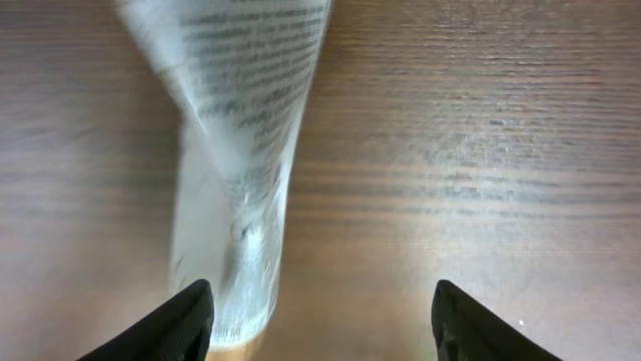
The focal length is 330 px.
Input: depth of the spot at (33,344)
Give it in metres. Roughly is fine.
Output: 0.23 m
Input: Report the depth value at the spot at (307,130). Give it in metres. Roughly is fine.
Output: 0.13 m
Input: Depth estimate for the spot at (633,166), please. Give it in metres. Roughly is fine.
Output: 0.14 m
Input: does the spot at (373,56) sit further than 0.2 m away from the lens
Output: No
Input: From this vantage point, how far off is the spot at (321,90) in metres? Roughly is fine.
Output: 0.12 m
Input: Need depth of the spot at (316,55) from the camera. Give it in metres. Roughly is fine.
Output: 0.11 m
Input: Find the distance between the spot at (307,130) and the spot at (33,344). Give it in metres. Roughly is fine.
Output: 0.27 m
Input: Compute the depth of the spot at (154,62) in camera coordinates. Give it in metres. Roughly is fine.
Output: 0.11 m
